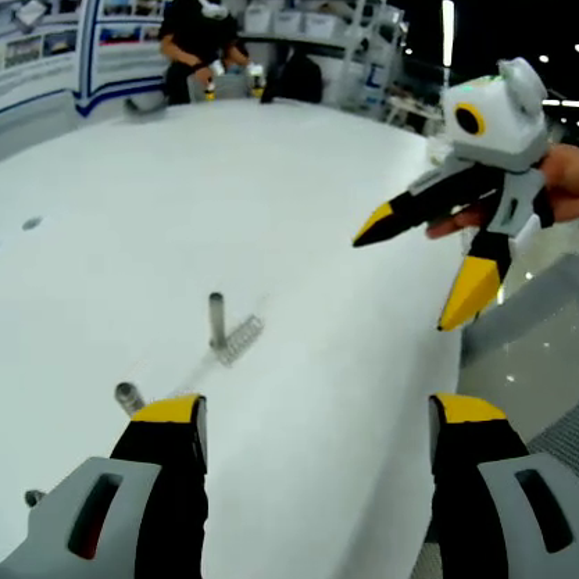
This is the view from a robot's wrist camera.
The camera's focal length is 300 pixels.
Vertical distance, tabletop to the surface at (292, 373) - 0.0 cm
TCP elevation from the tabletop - 10.1 cm
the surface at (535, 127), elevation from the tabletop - 23.0 cm
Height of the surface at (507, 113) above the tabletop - 22.9 cm
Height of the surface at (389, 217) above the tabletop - 11.1 cm
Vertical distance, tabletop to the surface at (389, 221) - 10.9 cm
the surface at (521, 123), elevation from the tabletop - 22.7 cm
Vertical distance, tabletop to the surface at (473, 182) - 16.5 cm
